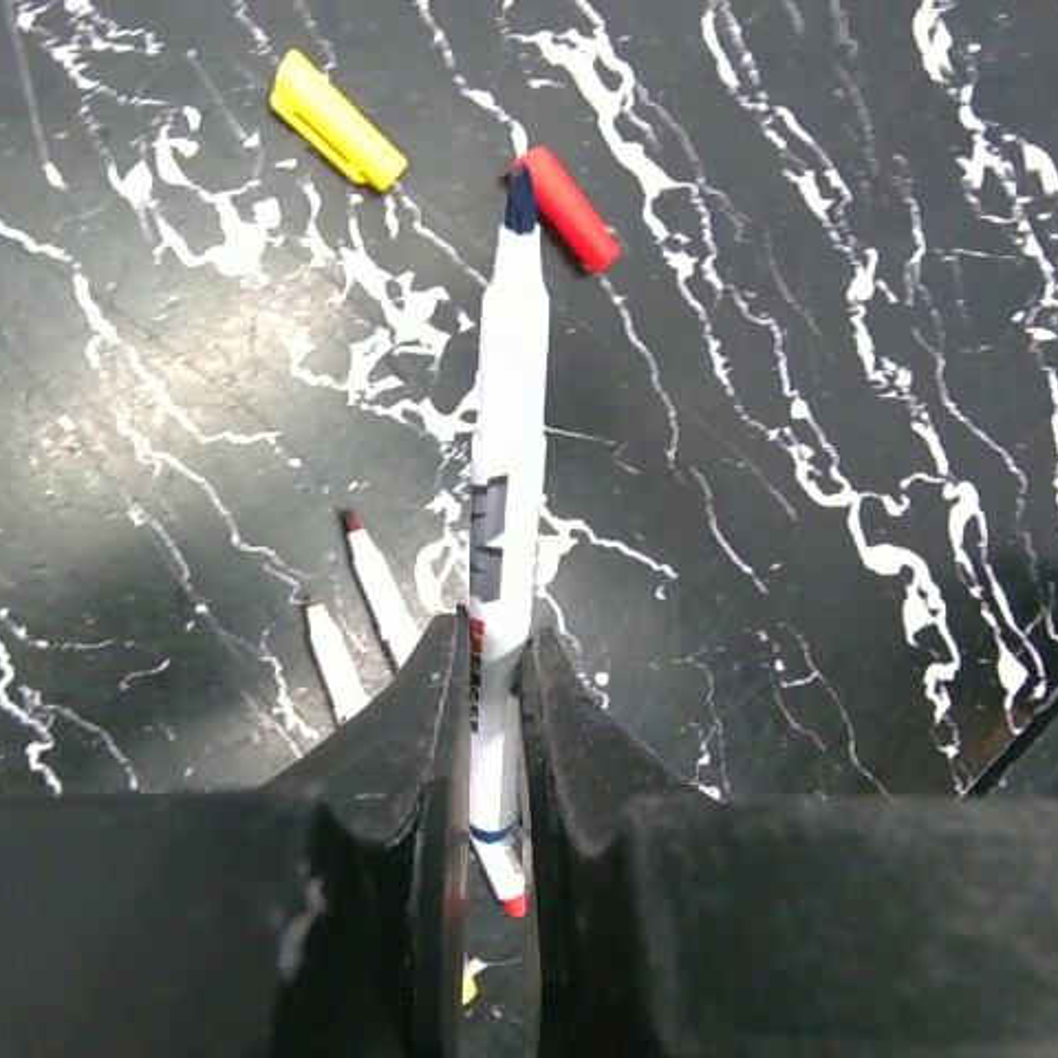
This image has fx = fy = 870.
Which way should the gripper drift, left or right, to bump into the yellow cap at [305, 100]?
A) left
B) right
A) left
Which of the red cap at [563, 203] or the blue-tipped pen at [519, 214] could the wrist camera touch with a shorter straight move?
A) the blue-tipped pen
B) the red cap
A) the blue-tipped pen
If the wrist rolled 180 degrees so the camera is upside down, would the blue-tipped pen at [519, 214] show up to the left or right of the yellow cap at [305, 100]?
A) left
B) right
A) left
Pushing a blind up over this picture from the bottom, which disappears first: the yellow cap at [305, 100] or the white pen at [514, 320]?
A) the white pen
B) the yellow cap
A) the white pen
